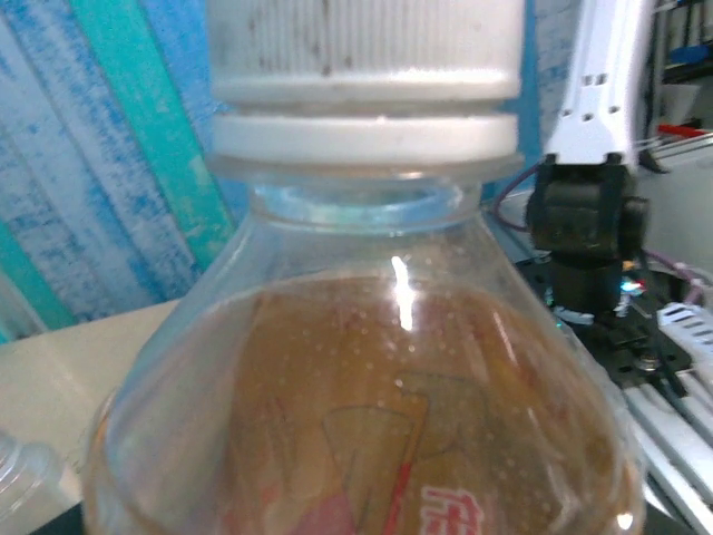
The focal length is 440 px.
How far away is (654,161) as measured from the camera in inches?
25.23

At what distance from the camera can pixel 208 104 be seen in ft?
1.92

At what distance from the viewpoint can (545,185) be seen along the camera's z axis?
34.9cm

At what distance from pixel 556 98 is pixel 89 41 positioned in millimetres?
617

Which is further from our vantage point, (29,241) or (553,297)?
(29,241)

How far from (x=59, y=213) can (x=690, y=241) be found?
2.750ft

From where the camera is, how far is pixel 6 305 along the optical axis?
68.2 cm

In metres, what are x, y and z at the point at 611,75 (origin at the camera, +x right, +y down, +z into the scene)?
(0.191, -0.146, 0.326)

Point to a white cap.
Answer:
(368, 50)

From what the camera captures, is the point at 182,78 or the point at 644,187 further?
the point at 644,187

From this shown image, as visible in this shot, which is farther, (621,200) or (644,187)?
(644,187)

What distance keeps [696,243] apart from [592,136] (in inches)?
10.25

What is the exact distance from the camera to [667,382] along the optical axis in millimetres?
329

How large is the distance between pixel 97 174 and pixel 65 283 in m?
0.20

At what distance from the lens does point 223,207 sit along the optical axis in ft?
2.15

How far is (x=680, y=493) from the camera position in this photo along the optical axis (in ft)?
0.87

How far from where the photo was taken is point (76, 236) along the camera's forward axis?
662 mm

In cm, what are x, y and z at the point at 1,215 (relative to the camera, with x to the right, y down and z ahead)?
(-53.2, -7.8, 64.1)
